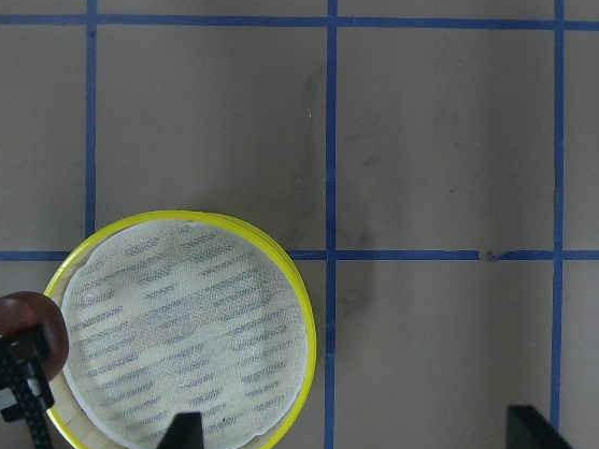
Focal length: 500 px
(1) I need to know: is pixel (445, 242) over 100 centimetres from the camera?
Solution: no
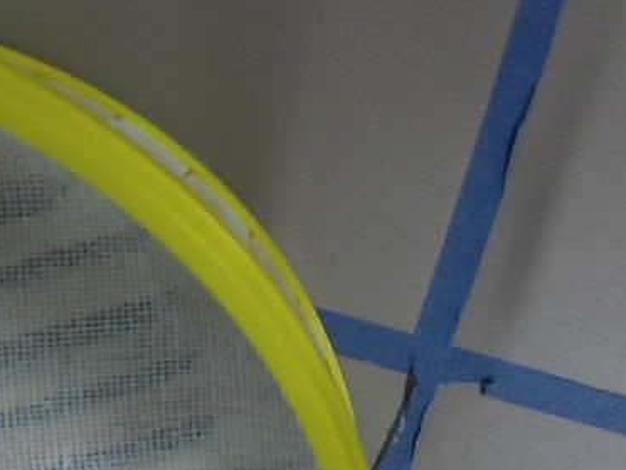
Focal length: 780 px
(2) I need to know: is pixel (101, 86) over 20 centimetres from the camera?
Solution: no
